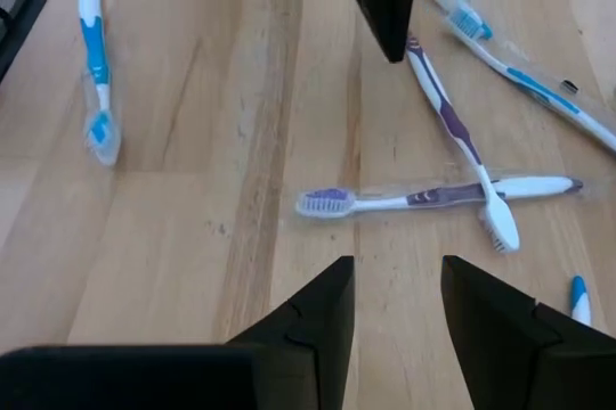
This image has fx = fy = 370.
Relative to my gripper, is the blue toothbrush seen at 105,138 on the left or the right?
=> left
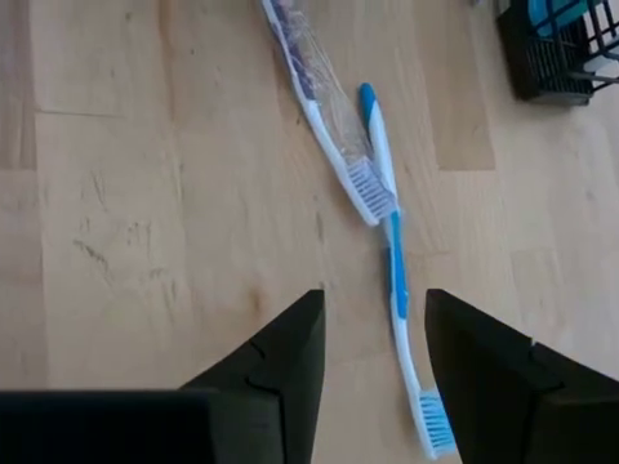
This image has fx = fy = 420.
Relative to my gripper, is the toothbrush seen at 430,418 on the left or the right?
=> right
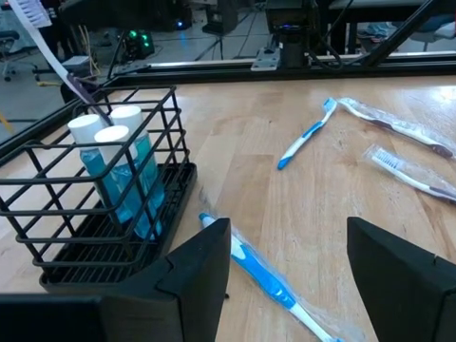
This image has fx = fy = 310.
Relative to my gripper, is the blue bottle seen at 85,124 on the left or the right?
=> left
